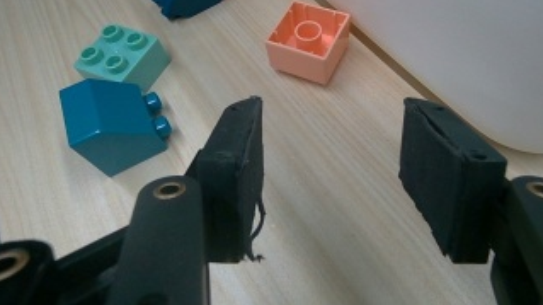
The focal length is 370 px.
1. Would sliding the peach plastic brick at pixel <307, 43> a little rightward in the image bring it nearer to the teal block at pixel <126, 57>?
No
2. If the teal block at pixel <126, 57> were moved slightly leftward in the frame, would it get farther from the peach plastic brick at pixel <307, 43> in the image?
Yes
